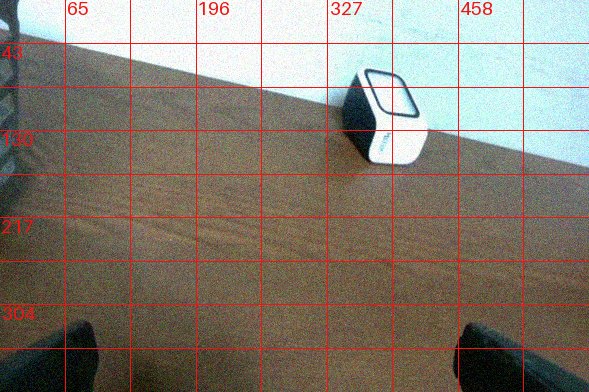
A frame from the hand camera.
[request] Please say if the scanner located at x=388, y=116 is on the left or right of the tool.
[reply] Right
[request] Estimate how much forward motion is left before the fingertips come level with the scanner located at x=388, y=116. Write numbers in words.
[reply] Forty centimetres
